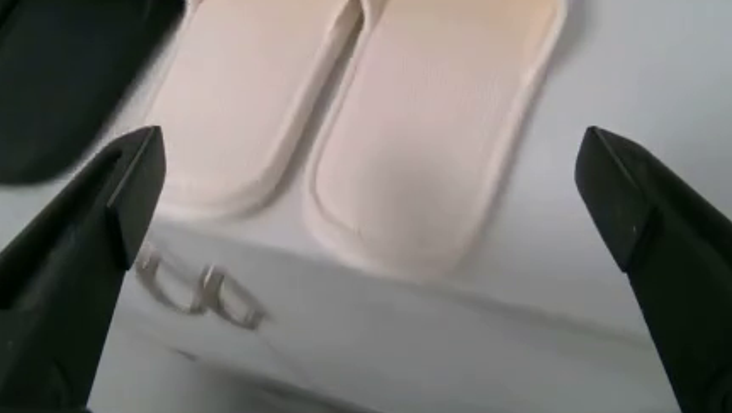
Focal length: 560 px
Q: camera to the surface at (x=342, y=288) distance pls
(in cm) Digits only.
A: 31.0
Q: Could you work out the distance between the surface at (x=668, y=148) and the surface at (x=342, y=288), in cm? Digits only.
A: 17.8
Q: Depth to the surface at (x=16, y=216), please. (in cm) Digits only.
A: 35.1
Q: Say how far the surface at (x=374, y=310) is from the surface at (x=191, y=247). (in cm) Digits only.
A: 11.4
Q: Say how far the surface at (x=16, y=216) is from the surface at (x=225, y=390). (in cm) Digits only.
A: 77.7
